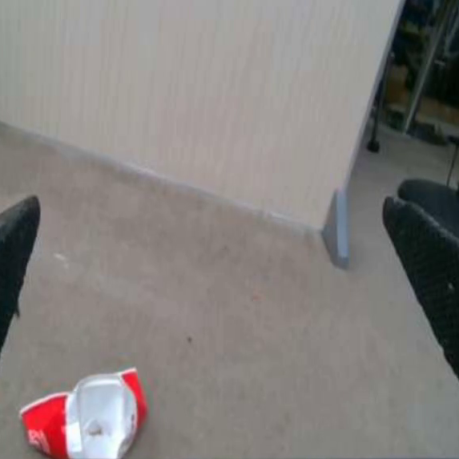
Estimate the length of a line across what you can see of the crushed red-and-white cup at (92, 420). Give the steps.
Actual size ≈ 15.8 cm
Endpoints: (28, 440), (147, 405)
Apparent size = sqrt((147 - 28)^2 + (440 - 405)^2) = 124 px
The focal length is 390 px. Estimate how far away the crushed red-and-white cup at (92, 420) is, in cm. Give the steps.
Depth = focal length * actual size / apparent size = 390 * 15.8 / 124 = 49.7 cm
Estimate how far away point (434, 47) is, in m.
2.810
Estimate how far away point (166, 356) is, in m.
0.644
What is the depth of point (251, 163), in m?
1.115
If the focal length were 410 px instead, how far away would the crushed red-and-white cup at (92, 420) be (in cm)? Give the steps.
Depth = focal length * actual size / apparent size = 410 * 15.8 / 124 = 52.2 cm
